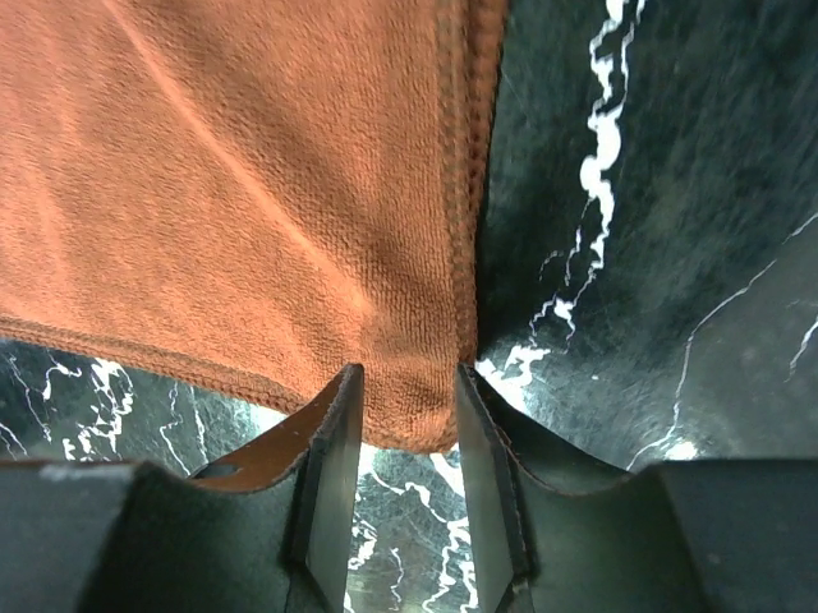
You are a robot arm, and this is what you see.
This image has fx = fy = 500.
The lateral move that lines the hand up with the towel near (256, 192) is 4.2cm to the left.
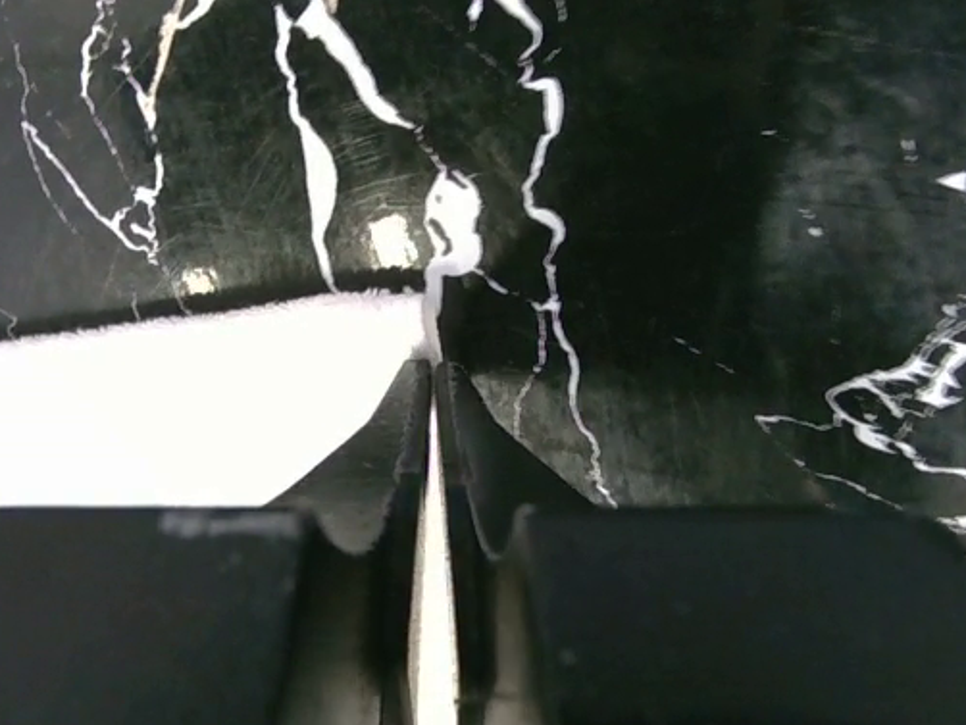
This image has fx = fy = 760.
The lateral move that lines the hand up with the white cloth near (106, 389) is 8.0cm to the left.
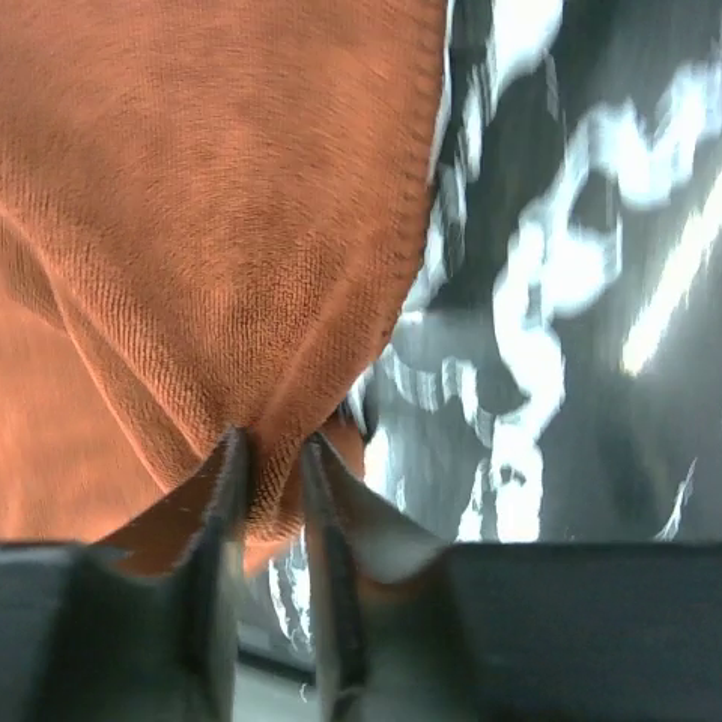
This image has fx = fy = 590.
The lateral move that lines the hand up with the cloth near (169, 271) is 2.6cm to the left.
